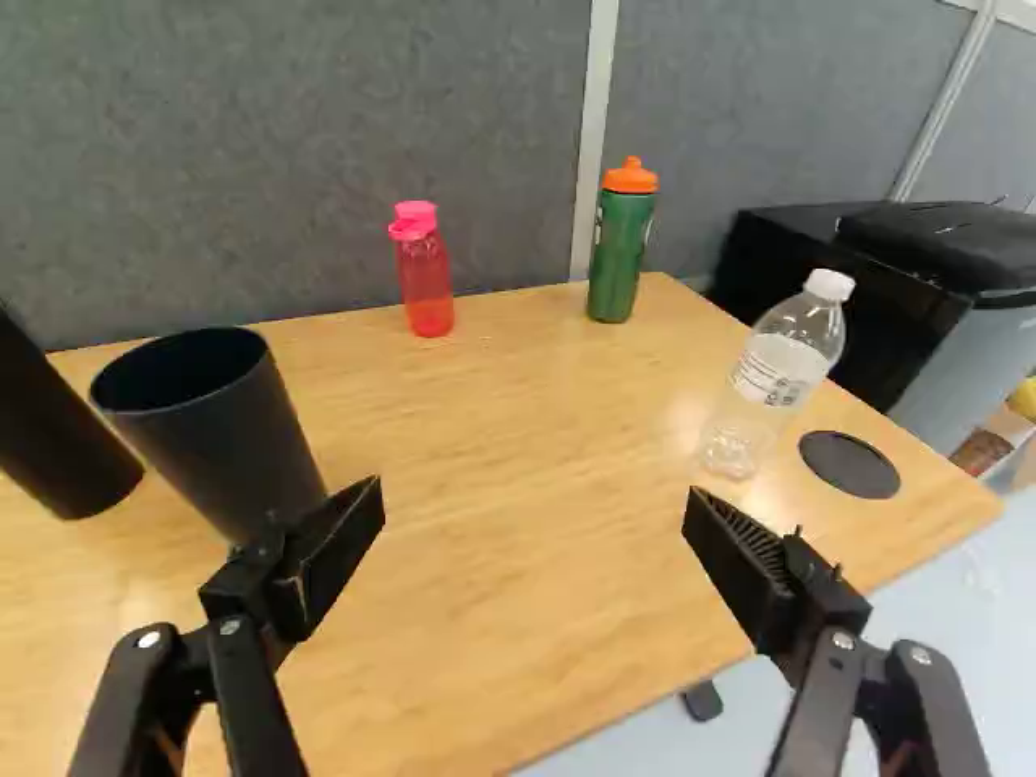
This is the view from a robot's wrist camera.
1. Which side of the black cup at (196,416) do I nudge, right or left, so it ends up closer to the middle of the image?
left
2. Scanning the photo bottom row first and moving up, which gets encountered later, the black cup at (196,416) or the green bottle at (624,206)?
the green bottle
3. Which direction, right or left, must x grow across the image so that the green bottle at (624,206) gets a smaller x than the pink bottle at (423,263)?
left
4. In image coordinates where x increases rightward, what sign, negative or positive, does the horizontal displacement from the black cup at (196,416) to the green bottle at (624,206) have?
positive
